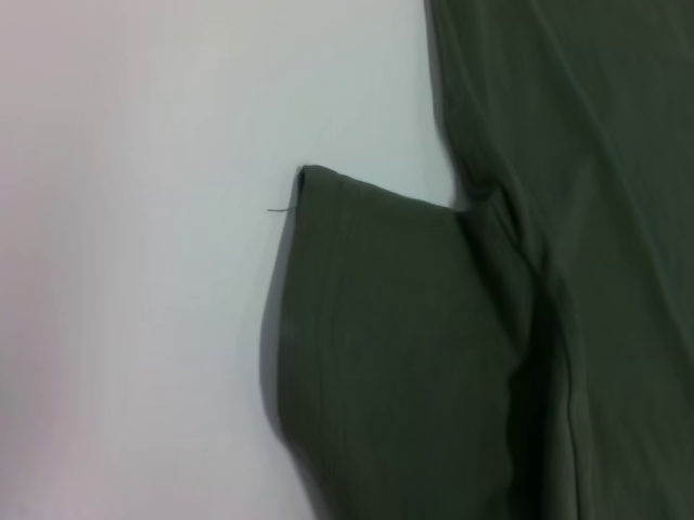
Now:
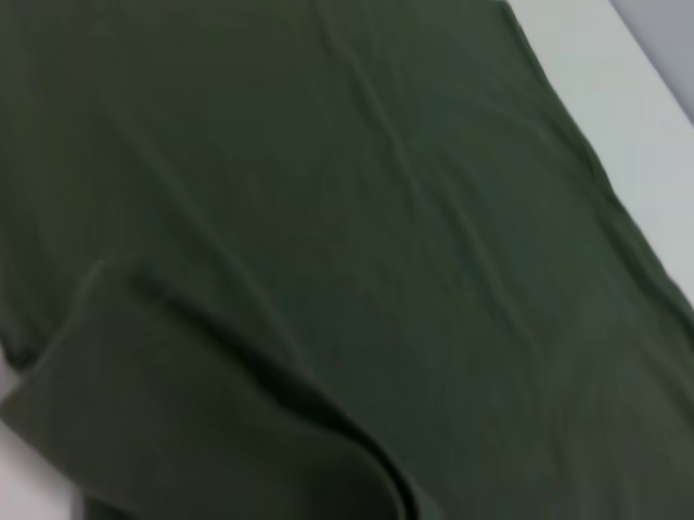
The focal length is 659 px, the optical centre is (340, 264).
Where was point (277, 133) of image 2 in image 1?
[643, 59]
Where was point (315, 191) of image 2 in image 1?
[671, 122]
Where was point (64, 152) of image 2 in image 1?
[491, 25]
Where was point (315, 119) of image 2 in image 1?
[673, 56]
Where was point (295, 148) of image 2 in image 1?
[657, 78]
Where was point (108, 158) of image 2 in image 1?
[521, 41]
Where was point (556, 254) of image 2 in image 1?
out of view
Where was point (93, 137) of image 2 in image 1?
[511, 19]
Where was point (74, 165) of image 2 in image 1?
[498, 39]
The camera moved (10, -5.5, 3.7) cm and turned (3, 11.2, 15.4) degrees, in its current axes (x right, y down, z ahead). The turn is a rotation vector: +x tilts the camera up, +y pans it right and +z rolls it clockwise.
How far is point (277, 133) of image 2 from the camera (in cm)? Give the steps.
Match in image 1: (643, 59)
Lens distortion: small
Corrected for the turn = (643, 59) rotated by (-3, -11.2, -15.4) degrees = (441, 56)
Parallax in x = 441 − 277 = 164 px
Pixels from centre = 441 − 340 = 101 px
Depth = (focal length × move right − pixels from centre × move ahead) ÷ parallax = (659 × 10 − 101 × 3.7) ÷ 164 = (6590 − 373.7) ÷ 164 = 6216.3 ÷ 164 = 37.9 cm
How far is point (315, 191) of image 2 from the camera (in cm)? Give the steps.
Match in image 1: (671, 122)
Lens distortion: small
Corrected for the turn = (671, 122) rotated by (-3, -11.2, -15.4) degrees = (481, 106)
Parallax in x = 481 − 315 = 166 px
Pixels from centre = 481 − 340 = 141 px
Depth = (focal length × move right − pixels from centre × move ahead) ÷ parallax = (659 × 10 − 141 × 3.7) ÷ 166 = (6590 − 521.7) ÷ 166 = 6068.3 ÷ 166 = 36.6 cm
